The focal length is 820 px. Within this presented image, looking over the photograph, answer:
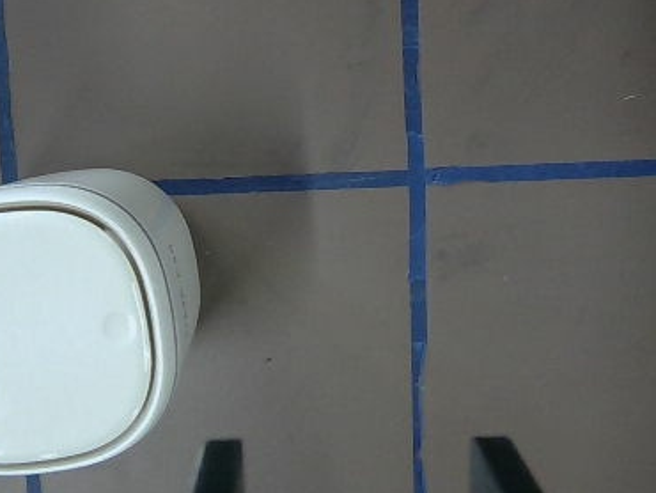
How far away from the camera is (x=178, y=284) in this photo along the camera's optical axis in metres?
0.40

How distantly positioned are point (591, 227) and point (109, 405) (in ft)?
0.96

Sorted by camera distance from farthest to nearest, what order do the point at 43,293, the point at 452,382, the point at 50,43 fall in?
the point at 452,382
the point at 50,43
the point at 43,293

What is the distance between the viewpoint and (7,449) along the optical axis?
374mm

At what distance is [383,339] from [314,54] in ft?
0.58

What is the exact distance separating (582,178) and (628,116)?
4.4 centimetres

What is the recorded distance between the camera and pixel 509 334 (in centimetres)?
50.3

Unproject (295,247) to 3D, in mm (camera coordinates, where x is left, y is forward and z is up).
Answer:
(20, 491, 0)

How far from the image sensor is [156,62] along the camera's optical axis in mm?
468

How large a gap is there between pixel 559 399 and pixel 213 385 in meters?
0.21

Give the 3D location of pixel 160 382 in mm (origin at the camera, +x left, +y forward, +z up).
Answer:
(75, 370, -60)

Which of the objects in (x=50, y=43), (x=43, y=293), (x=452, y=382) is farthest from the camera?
(x=452, y=382)

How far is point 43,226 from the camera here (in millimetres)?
351

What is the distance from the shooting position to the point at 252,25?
46.4 cm

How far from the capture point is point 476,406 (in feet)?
1.68

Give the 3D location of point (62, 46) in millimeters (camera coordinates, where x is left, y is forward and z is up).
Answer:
(154, 465, 116)

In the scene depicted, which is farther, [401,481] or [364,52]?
[401,481]

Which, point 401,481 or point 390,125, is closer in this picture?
point 390,125

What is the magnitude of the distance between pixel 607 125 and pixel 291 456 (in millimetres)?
276

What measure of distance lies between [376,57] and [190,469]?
27.8 centimetres

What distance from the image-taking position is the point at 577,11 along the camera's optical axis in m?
0.46

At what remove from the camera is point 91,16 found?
462mm
